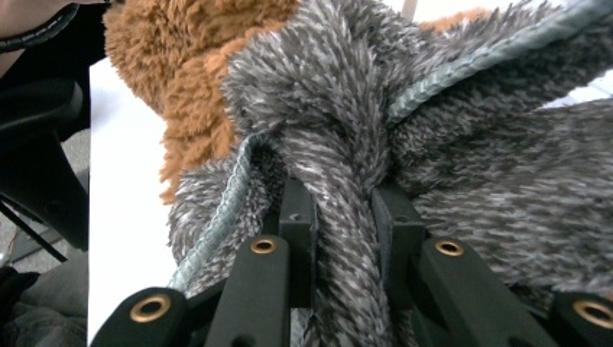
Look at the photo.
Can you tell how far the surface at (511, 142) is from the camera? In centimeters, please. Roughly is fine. 9
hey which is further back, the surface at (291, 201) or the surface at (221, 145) surface at (221, 145)
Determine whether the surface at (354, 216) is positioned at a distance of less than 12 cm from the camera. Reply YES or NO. YES
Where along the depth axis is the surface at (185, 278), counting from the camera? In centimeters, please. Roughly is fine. 8
